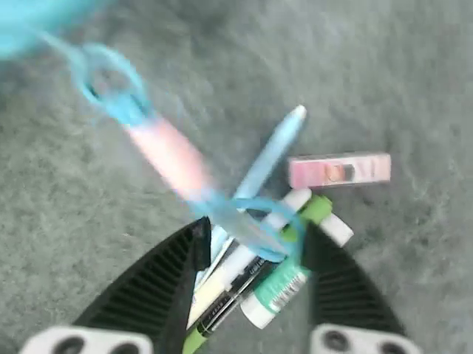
(1) Would the pink box at column 344, row 169 be cut away before the middle if you cropped the photo bit by bit from its right side?
Solution: yes
(2) To tow the pink box at column 344, row 169 toward the nearer side edge of the picture, do you pull it left?
Solution: no
